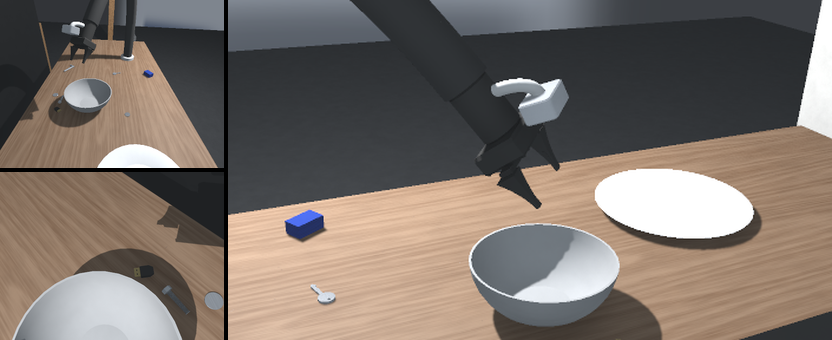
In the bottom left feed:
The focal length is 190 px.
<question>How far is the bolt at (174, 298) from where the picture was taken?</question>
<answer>0.259 m</answer>
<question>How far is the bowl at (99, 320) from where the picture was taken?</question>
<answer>0.269 m</answer>
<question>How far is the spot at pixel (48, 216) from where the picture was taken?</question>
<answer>0.373 m</answer>
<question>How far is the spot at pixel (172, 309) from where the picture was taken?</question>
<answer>0.263 m</answer>
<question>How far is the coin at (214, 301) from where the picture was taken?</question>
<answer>0.256 m</answer>
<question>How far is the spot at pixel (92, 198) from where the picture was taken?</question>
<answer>0.372 m</answer>
